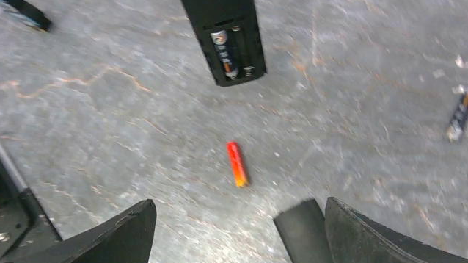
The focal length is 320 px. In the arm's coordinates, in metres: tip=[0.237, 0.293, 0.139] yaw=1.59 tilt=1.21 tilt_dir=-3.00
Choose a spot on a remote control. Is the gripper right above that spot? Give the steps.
Remote control: at (220, 14)
Going straight down, the gripper lands at: (288, 231)
Error right in the image ~ -0.008 m
Error up in the image ~ 0.108 m
Image right, in the arm's axes = (cos(yaw), sin(yaw)) = (cos(1.59), sin(1.59)) = (-0.019, 1.000)
Image up, in the arm's axes = (-sin(yaw), cos(yaw)) = (-1.000, -0.019)
Move = error right * image right + error up * image up = -0.008 * (-0.019, 1.000) + 0.108 * (-1.000, -0.019) = (-0.108, -0.010) m
Target = tip + move = (0.237, 0.293) + (-0.108, -0.010) = (0.129, 0.283) m
Distance to move = sqrt((-0.108)**2 + (-0.010)**2) = 0.108 m
Lined up (within 0.02 m)? 0.108 >= 0.02, so no
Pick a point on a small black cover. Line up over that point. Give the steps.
Small black cover: at (305, 241)
Going straight down, the gripper lands at: (288, 231)
Error right in the image ~ 0.014 m
Error up in the image ~ -0.008 m
Image right, in the arm's axes = (cos(yaw), sin(yaw)) = (cos(1.59), sin(1.59)) = (-0.019, 1.000)
Image up, in the arm's axes = (-sin(yaw), cos(yaw)) = (-1.000, -0.019)
Move = error right * image right + error up * image up = 0.014 * (-0.019, 1.000) + (-0.008) * (-1.000, -0.019) = (0.008, 0.014) m
Target = tip + move = (0.237, 0.293) + (0.008, 0.014) = (0.245, 0.307) m
Distance to move = sqrt(0.008**2 + 0.014**2) = 0.016 m
Lined up already (within 0.02 m)? 0.016 < 0.02, so yes
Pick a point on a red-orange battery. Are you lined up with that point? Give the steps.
Red-orange battery: at (237, 163)
Going straight down, the gripper lands at: (288, 231)
Error right in the image ~ -0.043 m
Error up in the image ~ 0.063 m
Image right, in the arm's axes = (cos(yaw), sin(yaw)) = (cos(1.59), sin(1.59)) = (-0.019, 1.000)
Image up, in the arm's axes = (-sin(yaw), cos(yaw)) = (-1.000, -0.019)
Move = error right * image right + error up * image up = -0.043 * (-0.019, 1.000) + 0.063 * (-1.000, -0.019) = (-0.062, -0.044) m
Target = tip + move = (0.237, 0.293) + (-0.062, -0.044) = (0.175, 0.249) m
Distance to move = sqrt((-0.062)**2 + (-0.044)**2) = 0.076 m
Lined up (within 0.02 m)? 0.076 >= 0.02, so no
